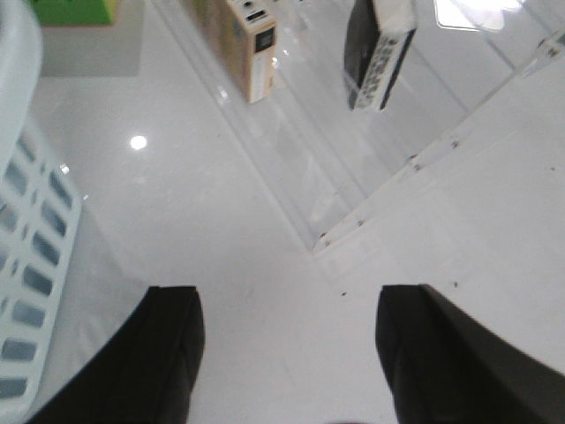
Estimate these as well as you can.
Between point x=498, y=380 and point x=397, y=193, what's closest to the camera?

Point x=498, y=380 is in front.

Between point x=521, y=262 and point x=172, y=293, what's closest to the camera?

Point x=172, y=293 is in front.

Range to point x=555, y=326?

Close to 331 mm.

